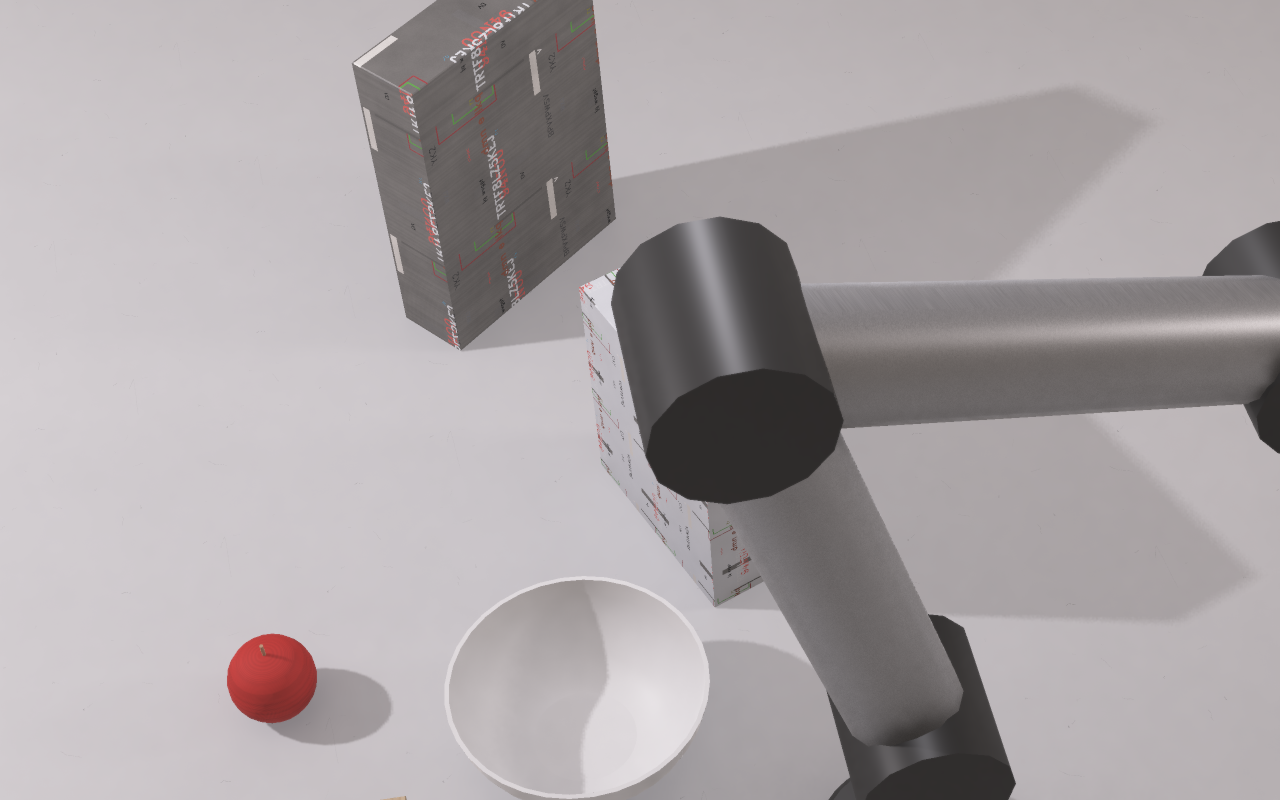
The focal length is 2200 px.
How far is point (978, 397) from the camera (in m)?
1.057
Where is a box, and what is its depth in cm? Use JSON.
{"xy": [486, 153], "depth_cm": 162.1}
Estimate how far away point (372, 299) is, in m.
1.761
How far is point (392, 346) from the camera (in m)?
1.725
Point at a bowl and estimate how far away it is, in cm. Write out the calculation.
Position in the image: (577, 690)
Edges: (445, 688), (708, 688)
Apparent span = 708 - 445 = 263 px
Actual span ~ 17.2 cm
Distance from the camera = focal length * actual span / apparent span = 2200 * 17.2 / 263 = 143.9 cm
